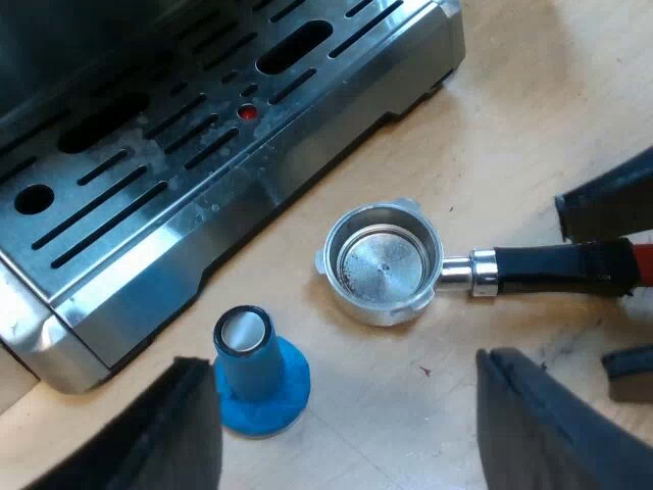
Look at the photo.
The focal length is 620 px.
Question: What's the distance to the wooden table at 531,92 from the camera position?
A: 42 centimeters B: 14 centimeters C: 8 centimeters D: 25 centimeters
Answer: A

Question: What's the distance to the espresso machine at 204,194 from the camera position?
A: 31 centimeters B: 20 centimeters
Answer: A

Question: What's the distance to the metal holder at 480,272 from the camera position?
A: 54 centimeters B: 32 centimeters
Answer: B

